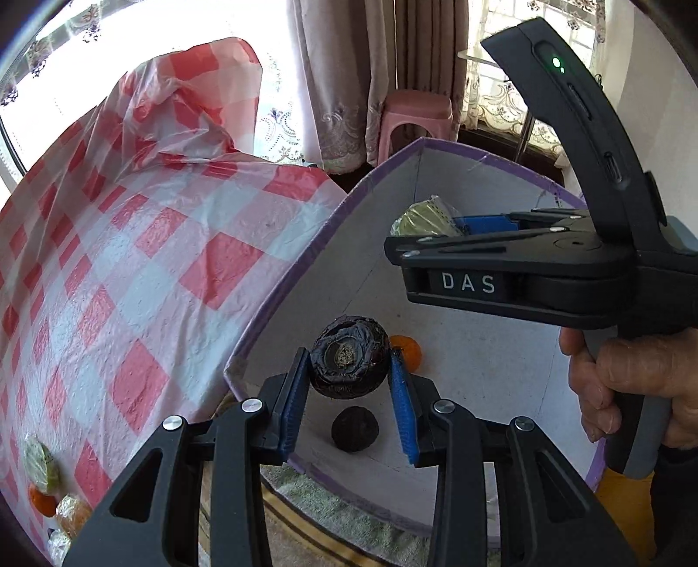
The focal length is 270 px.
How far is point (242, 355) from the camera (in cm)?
14.7
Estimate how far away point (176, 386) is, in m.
0.138
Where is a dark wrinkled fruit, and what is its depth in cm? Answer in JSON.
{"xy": [354, 428], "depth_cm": 19.6}
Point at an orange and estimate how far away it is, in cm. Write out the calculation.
Location: (410, 349)
Edge pixels: (398, 335), (419, 366)
Size in pixels = sqrt((419 - 398)**2 + (366 - 335)**2) = 37 px
True size ~ 3.3 cm
Depth = focal length * true size / size in pixels = 270 * 3.3 / 37 = 24.1 cm
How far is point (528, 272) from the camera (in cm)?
6.4
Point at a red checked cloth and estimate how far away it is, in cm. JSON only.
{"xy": [146, 239], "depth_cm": 21.4}
